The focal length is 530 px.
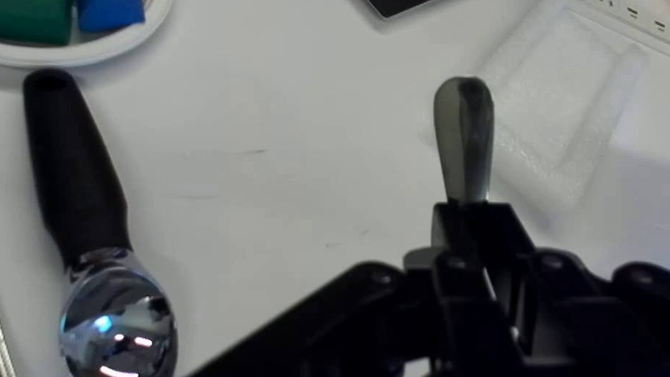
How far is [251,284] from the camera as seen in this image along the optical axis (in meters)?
0.29

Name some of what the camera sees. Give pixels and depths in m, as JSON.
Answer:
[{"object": "silver spoon", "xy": [463, 135], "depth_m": 0.168}]

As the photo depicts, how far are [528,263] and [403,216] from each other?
0.720 ft

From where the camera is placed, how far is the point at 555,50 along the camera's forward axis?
0.47 meters

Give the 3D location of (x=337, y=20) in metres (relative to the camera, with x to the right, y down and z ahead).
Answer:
(0.002, -0.128, 0.408)

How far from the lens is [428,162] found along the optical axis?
37.4 centimetres

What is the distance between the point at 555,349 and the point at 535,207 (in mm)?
301

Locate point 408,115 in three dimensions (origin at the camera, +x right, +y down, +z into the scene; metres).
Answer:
(0.054, -0.053, 0.388)

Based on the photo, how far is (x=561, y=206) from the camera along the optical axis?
14.57 inches

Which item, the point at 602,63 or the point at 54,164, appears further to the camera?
the point at 602,63

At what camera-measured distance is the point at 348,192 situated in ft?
1.12

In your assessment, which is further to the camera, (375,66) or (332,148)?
(375,66)

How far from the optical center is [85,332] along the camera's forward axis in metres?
0.23

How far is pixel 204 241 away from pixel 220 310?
3.8cm

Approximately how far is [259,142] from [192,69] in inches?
2.52

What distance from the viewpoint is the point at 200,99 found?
336 mm

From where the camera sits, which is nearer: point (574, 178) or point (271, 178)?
point (271, 178)

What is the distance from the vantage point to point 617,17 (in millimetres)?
555
